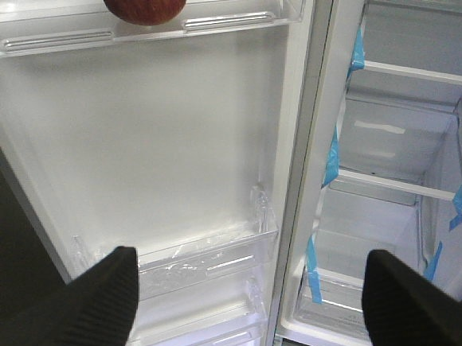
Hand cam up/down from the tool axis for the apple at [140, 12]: up
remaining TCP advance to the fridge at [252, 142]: 16 inches
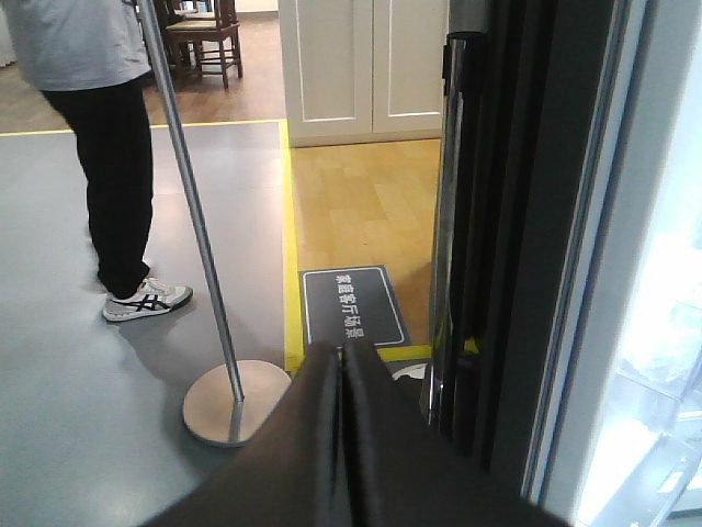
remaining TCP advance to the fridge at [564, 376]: 11 inches
